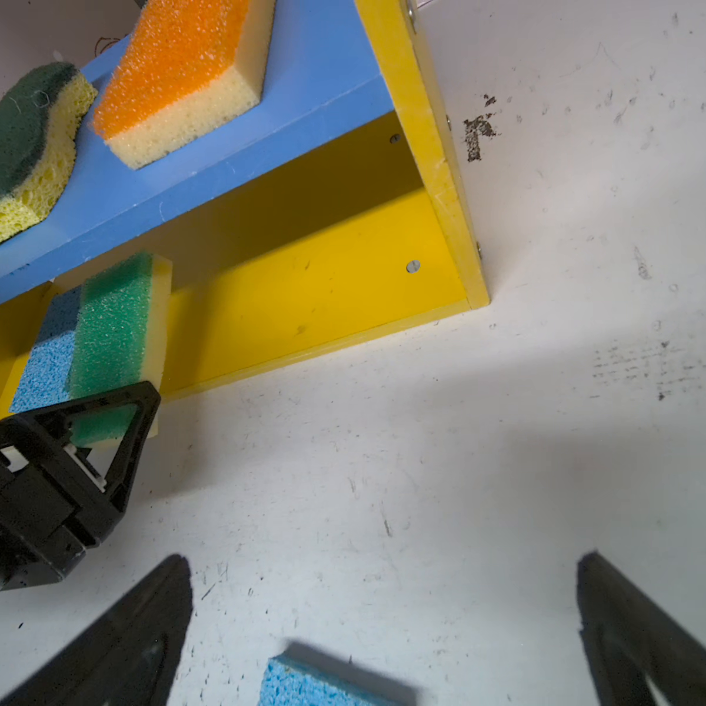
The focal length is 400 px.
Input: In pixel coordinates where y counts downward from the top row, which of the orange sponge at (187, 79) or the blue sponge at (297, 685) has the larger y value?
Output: the blue sponge
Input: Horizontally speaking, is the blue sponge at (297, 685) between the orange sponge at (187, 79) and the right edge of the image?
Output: yes
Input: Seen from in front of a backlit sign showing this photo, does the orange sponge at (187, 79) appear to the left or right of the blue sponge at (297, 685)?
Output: left
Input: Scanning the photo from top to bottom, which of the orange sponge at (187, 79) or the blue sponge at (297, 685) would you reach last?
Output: the blue sponge
